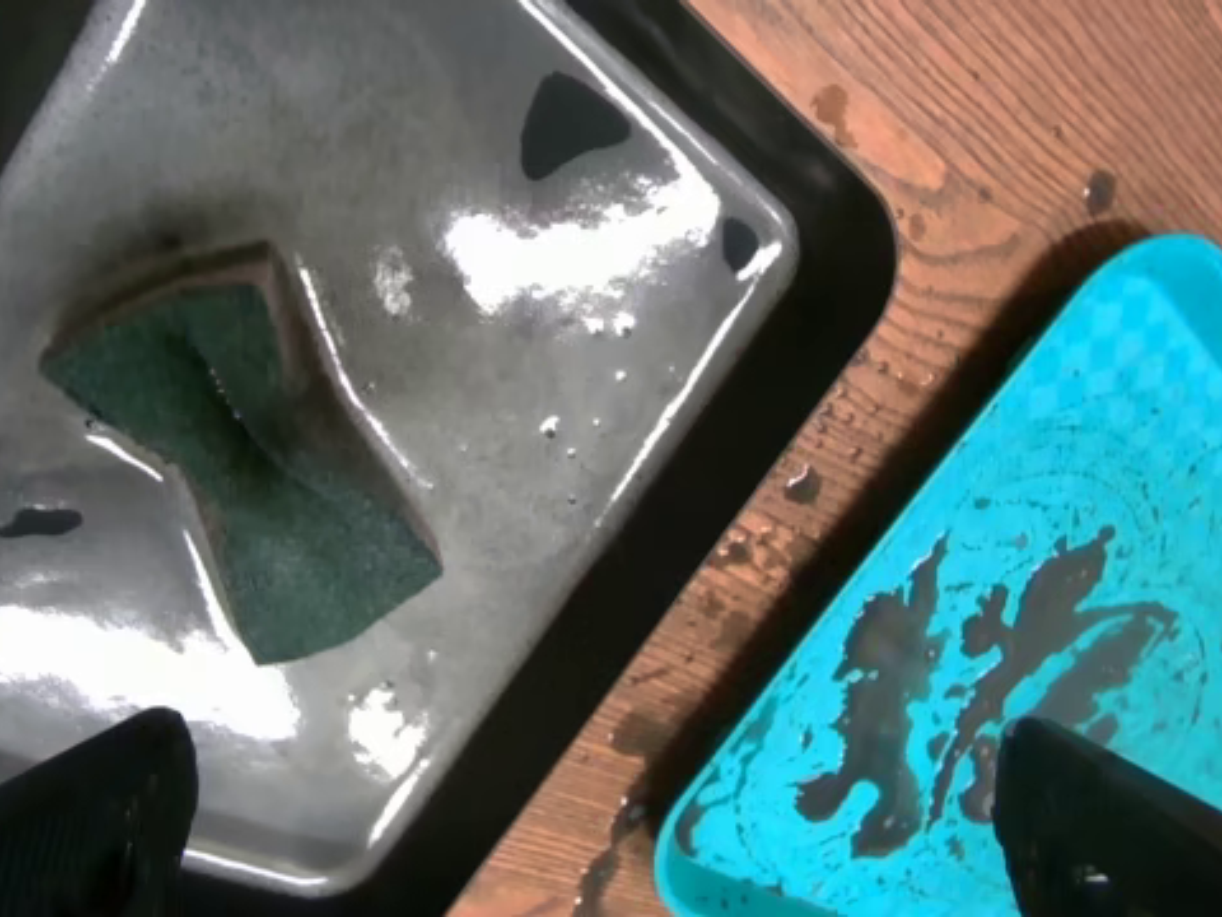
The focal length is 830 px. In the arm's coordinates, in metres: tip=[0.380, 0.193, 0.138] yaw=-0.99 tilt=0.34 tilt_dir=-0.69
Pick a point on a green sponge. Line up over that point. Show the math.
Green sponge: at (176, 370)
Going straight down, the gripper lands at: (425, 413)
Gap right in the image ~ -0.053 m
Gap up in the image ~ 0.023 m
Image right, in the arm's axes = (cos(yaw), sin(yaw)) = (cos(-0.99), sin(-0.99)) = (0.549, -0.836)
Image up, in the arm's axes = (-sin(yaw), cos(yaw)) = (0.836, 0.549)
Move = gap right * image right + gap up * image up = -0.053 * (0.549, -0.836) + 0.023 * (0.836, 0.549) = (-0.010, 0.057) m
New position = tip + move = (0.380, 0.193) + (-0.010, 0.057) = (0.370, 0.250) m
Distance to move = sqrt((-0.010)**2 + 0.057**2) = 0.058 m
Lined up to begin with (within 0.02 m)? 0.058 >= 0.02, so no
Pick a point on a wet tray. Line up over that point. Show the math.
Wet tray: at (1129, 582)
Going straight down, the gripper lands at: (425, 413)
Gap right in the image ~ 0.281 m
Gap up in the image ~ -0.098 m
Image right, in the arm's axes = (cos(yaw), sin(yaw)) = (cos(-0.99), sin(-0.99)) = (0.549, -0.836)
Image up, in the arm's axes = (-sin(yaw), cos(yaw)) = (0.836, 0.549)
Move = gap right * image right + gap up * image up = 0.281 * (0.549, -0.836) + (-0.098) * (0.836, 0.549) = (0.072, -0.289) m
New position = tip + move = (0.380, 0.193) + (0.072, -0.289) = (0.452, -0.096) m
Distance to move = sqrt(0.072**2 + (-0.289)**2) = 0.298 m
Lined up to begin with (within 0.02 m)? 0.298 >= 0.02, so no
